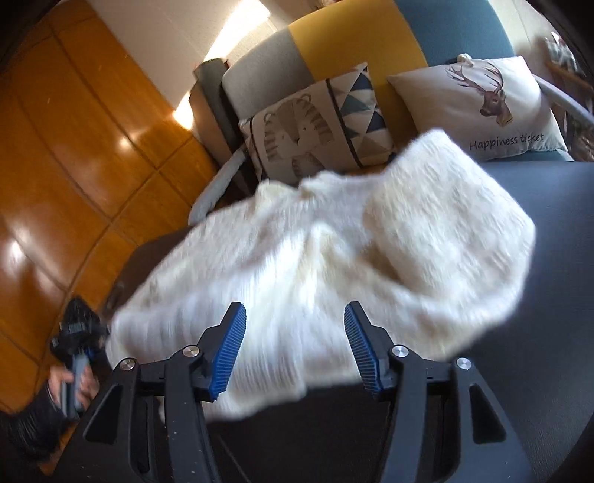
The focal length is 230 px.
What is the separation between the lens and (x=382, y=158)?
23.67 inches

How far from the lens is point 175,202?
114.1 centimetres

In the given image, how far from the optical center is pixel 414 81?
42.5 centimetres

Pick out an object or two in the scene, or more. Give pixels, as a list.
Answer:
- deer cushion [479, 108]

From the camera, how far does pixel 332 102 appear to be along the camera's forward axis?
21.96 inches

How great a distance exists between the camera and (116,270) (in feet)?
2.703

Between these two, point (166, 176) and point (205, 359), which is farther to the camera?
point (166, 176)

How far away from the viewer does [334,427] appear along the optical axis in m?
0.139

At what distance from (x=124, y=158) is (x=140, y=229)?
0.385m

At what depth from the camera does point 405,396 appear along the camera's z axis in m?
0.053

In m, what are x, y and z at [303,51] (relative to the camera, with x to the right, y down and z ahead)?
(0.034, -0.653, 0.549)

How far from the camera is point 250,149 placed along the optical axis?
2.560ft

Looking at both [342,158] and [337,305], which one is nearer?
[337,305]

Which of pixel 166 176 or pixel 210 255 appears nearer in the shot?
pixel 210 255

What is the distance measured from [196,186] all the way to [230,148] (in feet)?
1.313

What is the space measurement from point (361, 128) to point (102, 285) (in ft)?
3.921

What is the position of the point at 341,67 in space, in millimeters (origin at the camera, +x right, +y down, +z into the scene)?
(152, -566, 538)

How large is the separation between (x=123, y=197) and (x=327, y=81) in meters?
1.027
